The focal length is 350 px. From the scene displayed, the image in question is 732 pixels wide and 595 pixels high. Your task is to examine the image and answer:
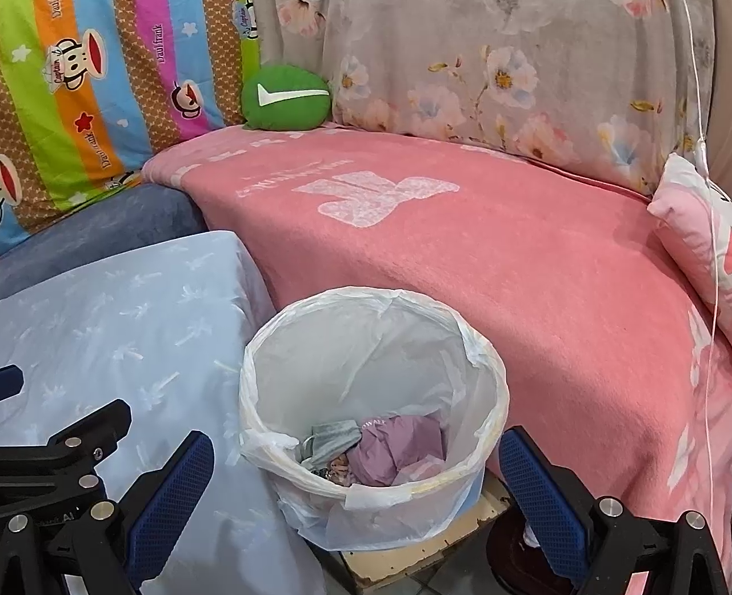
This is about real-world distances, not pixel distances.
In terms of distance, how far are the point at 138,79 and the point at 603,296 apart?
4.383 feet

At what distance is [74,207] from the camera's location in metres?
0.85

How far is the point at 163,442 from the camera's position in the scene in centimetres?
25.5

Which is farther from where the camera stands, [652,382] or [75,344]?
[75,344]

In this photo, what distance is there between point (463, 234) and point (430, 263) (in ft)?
0.34

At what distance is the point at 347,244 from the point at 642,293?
414 mm

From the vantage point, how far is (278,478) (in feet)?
0.79

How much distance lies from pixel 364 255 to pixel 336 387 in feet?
0.60

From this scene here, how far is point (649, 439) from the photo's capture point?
23.8cm

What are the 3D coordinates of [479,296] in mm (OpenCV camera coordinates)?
(123, -3, 370)

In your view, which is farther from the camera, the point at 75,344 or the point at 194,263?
the point at 194,263

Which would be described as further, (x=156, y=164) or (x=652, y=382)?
(x=156, y=164)

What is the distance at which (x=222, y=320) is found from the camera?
0.40 metres

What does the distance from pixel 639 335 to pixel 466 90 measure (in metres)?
0.84

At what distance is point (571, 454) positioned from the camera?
30.4cm

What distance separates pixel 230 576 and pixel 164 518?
0.540ft

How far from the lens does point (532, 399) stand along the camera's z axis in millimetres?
331

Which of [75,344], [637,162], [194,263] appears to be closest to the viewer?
[75,344]

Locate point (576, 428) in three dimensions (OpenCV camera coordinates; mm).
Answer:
(217, 127, 297)

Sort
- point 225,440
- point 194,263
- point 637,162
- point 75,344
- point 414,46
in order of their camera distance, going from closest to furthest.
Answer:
point 225,440 < point 75,344 < point 194,263 < point 637,162 < point 414,46

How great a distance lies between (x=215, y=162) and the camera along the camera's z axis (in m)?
0.86

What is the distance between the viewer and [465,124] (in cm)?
93.8

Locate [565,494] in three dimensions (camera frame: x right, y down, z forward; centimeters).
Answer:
(5.3, 5.0, 7.1)
